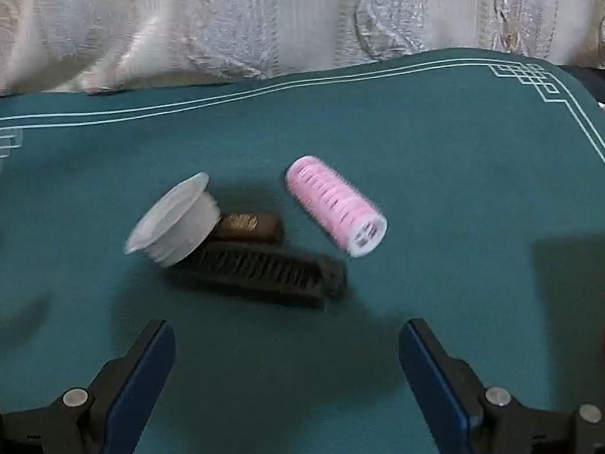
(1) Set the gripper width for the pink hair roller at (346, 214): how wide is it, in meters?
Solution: 0.028
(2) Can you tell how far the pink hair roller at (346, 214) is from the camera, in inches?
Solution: 7.3
